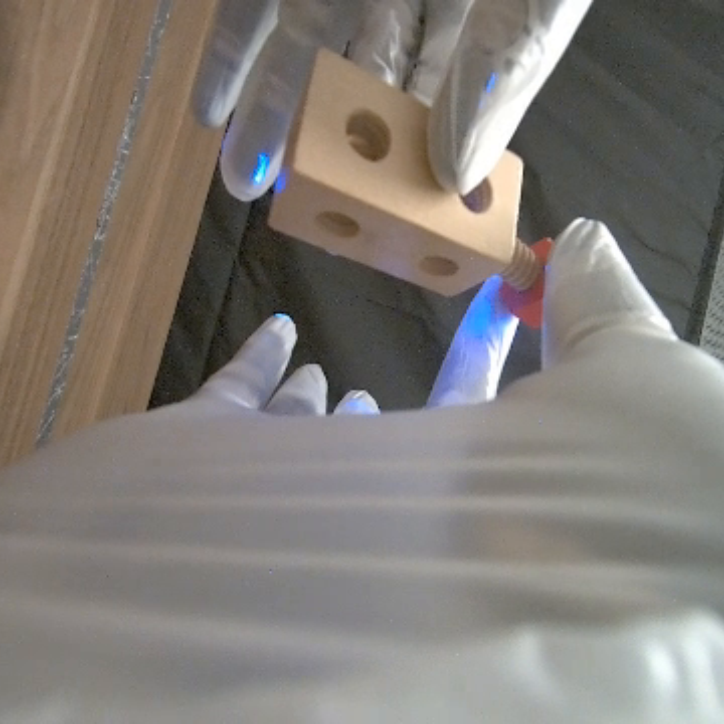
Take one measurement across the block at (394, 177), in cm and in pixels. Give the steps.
Physical size: about 6.2 cm
Opposite edges: (293, 138), (514, 223)
Size in pixels = sqrt((514 - 293)^2 + (223 - 138)^2) = 237 px
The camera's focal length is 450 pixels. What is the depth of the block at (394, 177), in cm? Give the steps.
Depth = focal length * physical size / size in pixels = 450 * 6.2 / 237 = 11.8 cm
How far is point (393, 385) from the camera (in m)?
0.631
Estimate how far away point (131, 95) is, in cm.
29.4
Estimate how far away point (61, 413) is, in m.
0.314
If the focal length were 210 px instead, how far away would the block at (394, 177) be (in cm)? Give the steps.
Depth = focal length * physical size / size in pixels = 210 * 6.2 / 237 = 5.5 cm
